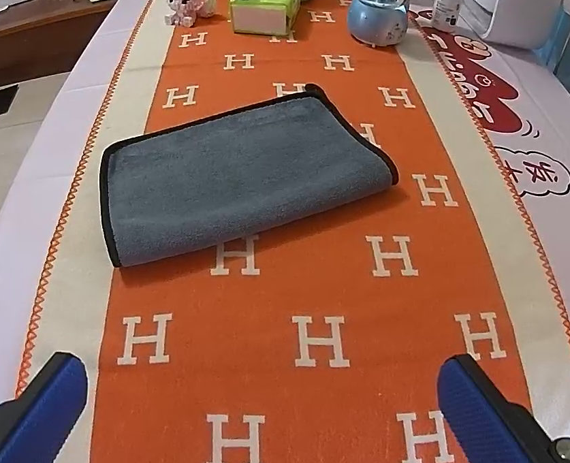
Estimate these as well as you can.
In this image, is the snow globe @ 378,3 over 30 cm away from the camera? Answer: Yes.
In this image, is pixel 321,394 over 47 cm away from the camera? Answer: No.
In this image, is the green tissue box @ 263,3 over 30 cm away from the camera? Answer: Yes.
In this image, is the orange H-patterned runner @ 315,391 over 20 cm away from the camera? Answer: Yes.
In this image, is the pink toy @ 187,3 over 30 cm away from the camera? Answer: Yes.
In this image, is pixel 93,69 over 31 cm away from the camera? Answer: Yes.
